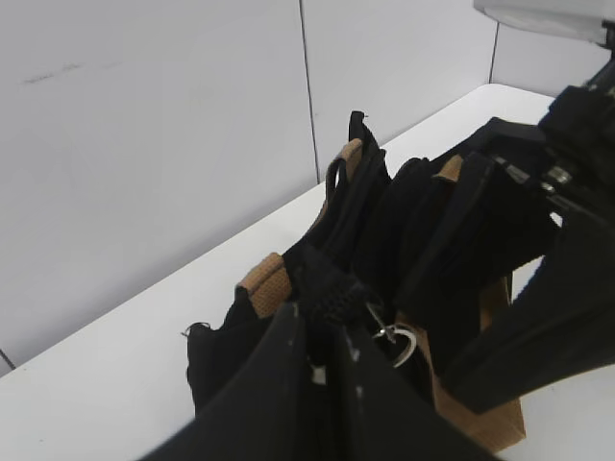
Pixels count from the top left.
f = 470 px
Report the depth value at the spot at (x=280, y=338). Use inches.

3.8 inches

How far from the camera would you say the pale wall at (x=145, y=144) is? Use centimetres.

43.2 centimetres

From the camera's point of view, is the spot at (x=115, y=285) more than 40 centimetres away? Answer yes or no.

yes

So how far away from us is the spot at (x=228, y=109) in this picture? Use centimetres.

47.6 centimetres

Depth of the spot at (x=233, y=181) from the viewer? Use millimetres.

520 millimetres

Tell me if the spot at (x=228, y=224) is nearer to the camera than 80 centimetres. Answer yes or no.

yes

